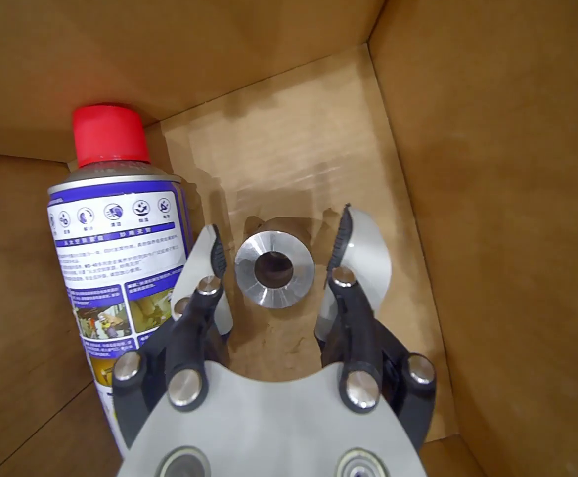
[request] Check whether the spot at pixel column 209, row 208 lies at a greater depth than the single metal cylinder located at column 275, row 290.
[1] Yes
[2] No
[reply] 1
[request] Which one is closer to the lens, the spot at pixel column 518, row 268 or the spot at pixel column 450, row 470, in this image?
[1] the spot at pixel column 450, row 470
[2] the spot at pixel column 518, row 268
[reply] 2
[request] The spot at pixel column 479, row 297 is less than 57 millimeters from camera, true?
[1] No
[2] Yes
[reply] 1
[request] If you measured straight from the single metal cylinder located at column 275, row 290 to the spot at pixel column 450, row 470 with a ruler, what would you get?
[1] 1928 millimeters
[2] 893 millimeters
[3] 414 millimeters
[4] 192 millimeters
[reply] 4
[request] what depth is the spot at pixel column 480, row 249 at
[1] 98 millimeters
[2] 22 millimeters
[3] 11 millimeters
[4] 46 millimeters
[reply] 1
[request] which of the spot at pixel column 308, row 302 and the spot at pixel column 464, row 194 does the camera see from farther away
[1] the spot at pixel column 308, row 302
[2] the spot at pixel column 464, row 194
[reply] 1
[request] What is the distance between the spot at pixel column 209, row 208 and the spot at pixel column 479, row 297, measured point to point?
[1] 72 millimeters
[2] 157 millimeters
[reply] 2
